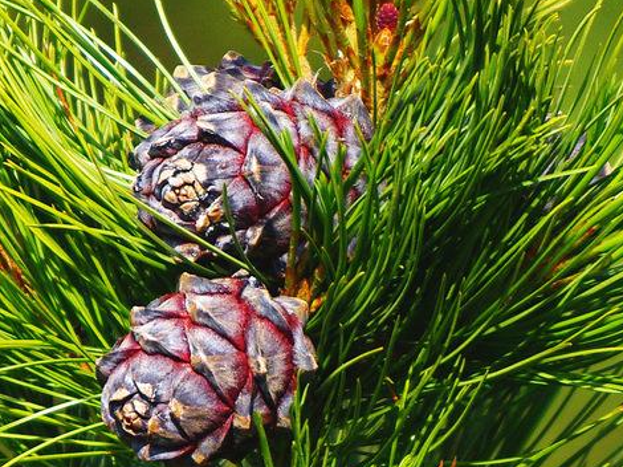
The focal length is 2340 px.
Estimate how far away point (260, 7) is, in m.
0.610
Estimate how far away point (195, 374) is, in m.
0.553
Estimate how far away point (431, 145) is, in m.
0.579
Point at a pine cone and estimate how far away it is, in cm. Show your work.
Pixel: (241, 161)
Endpoints: (143, 222), (355, 97)
Apparent size = sqrt((355 - 143)^2 + (222 - 97)^2) = 246 px
Real size: about 6.0 cm
Depth = focal length * real size / apparent size = 2340 * 6.0 / 246 = 57.1 cm
